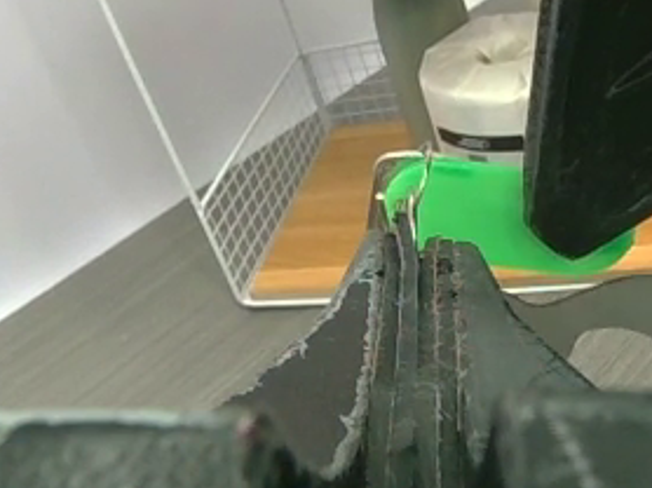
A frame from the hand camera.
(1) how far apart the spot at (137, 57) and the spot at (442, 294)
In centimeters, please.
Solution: 63.5 centimeters.
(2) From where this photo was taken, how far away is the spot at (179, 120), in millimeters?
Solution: 751 millimeters.
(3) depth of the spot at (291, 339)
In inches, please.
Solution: 22.7 inches.
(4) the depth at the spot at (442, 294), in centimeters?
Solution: 11.5 centimeters.
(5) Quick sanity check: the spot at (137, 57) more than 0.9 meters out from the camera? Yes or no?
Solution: No.
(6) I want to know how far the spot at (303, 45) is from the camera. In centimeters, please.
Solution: 71.6 centimeters.
